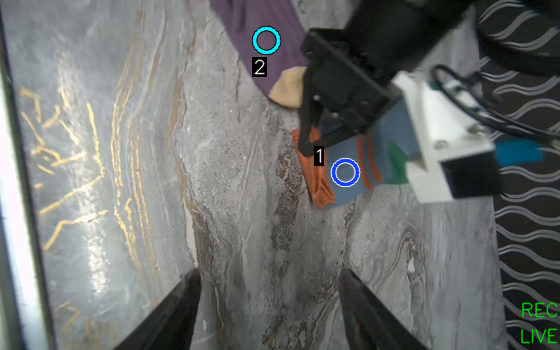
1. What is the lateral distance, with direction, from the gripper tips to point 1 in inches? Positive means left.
-3.7
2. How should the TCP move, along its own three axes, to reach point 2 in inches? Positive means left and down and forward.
(0.0, -4.3, 7.1)
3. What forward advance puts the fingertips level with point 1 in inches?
5.8
